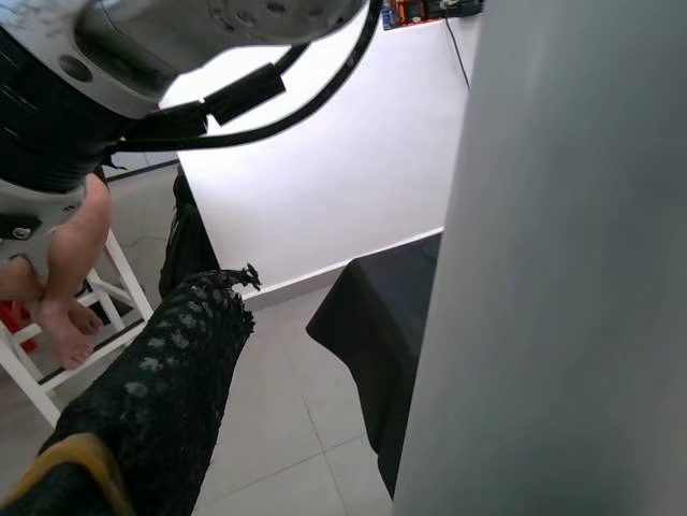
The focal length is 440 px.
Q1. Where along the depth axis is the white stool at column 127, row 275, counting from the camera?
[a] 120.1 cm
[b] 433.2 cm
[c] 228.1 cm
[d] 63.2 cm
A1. a

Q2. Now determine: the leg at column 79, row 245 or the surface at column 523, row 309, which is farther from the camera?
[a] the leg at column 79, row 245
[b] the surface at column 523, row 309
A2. a

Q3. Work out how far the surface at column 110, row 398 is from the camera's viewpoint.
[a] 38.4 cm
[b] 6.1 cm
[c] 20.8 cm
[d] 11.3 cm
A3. b

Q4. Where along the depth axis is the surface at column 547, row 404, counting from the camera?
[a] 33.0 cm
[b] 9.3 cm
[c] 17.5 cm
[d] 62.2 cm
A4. b

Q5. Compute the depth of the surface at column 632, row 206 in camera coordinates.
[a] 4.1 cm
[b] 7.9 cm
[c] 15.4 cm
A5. b

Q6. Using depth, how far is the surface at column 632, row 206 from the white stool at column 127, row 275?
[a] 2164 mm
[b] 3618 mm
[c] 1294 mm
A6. c

